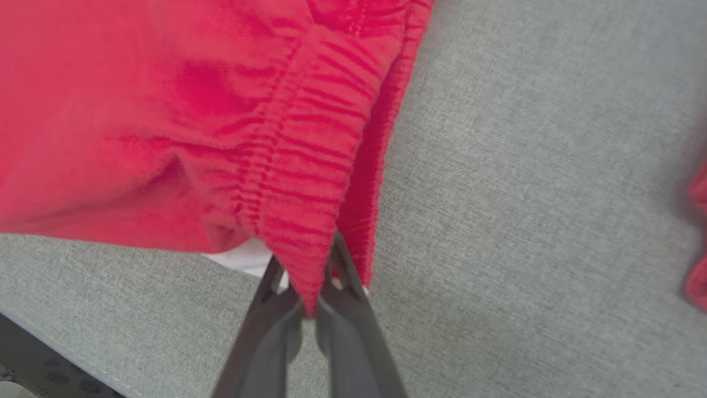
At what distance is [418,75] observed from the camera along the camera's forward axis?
13.5 cm

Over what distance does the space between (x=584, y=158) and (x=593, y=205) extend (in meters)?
0.016

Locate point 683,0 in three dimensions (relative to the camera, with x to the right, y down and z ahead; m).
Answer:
(0.105, -0.063, 0.130)

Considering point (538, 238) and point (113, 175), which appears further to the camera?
point (538, 238)

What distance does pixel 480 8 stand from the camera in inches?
5.24

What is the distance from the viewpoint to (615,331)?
13.8 cm

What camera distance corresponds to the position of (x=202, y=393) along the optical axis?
135 millimetres

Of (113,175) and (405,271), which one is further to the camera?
(405,271)

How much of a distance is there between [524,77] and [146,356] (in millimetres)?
162

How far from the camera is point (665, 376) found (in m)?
0.138

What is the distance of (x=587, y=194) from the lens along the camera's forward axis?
136 mm

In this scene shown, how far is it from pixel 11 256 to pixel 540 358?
0.197 metres

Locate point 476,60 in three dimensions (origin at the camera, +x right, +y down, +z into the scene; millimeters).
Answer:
(41, -46, 134)

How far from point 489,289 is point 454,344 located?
2.2 centimetres

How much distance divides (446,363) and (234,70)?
0.116 meters

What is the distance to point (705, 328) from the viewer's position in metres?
0.139

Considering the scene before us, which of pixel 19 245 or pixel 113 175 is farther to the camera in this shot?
pixel 19 245

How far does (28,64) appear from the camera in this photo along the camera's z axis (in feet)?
0.384

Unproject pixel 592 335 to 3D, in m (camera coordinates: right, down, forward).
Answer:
(0.076, 0.044, 0.138)

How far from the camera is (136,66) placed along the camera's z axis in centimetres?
11.5

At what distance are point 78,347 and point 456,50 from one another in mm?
175
